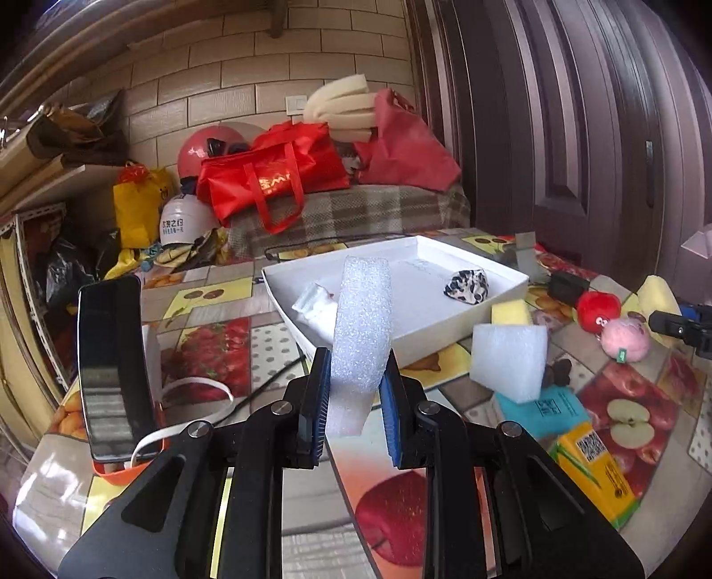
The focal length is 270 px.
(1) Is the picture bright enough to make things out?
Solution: Yes, the scene is lit well enough to see most objects clearly, though the corners are dark.
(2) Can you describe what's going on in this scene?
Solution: A black two-fingered gripper is at a white foam piece above a table covered with a colourful fruit-patterned cloth. A shallow white box sits in the middle, with a phone on the left and assorted small items on the right. Behind the table are red bags and helmets against a brick-patterned wall, next to a dark panelled door.
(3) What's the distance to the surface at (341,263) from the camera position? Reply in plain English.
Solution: The camera depth at the surface at (341,263) is 450 mm.
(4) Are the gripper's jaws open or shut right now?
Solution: Partly open, around a white foam piece
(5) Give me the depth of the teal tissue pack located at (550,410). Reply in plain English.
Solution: From the viewpoint of this photo, the teal tissue pack located at (550,410) is 140 mm away.
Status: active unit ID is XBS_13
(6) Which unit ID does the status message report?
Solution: The status message reports unit ID XBS_13.
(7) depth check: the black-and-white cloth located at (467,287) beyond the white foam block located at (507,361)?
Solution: yes
